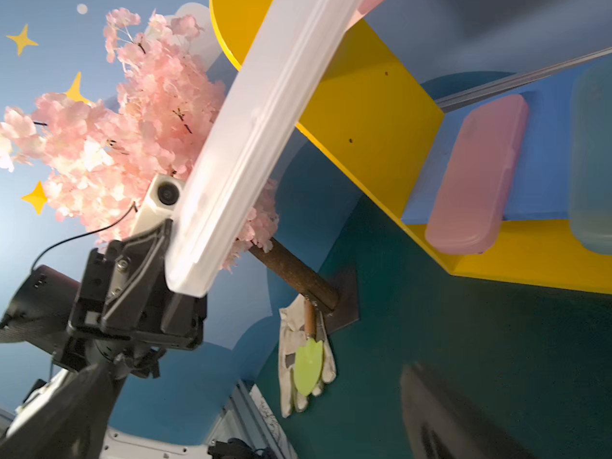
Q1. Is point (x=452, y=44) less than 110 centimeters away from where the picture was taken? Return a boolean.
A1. True

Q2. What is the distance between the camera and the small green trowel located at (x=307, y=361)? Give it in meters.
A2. I'd estimate 0.690 meters.

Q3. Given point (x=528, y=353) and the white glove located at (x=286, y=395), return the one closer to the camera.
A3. Point (x=528, y=353), it seems.

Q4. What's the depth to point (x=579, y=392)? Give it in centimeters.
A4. The depth is 40.6 centimeters.

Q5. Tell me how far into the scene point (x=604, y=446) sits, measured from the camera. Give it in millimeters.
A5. Depth: 373 millimeters.

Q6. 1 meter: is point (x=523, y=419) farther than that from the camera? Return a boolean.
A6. False

